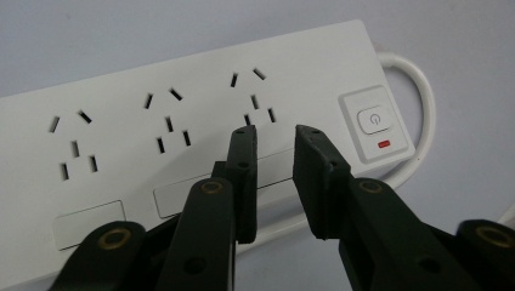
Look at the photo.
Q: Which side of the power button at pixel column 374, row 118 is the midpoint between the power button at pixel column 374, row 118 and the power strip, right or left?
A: Left.
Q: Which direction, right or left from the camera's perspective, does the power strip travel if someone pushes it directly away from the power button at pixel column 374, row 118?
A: Left.
